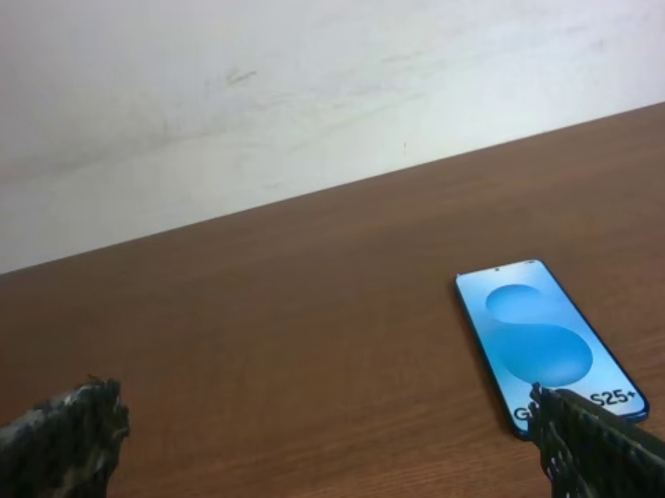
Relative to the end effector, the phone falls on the right.
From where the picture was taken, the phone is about 302 mm away.
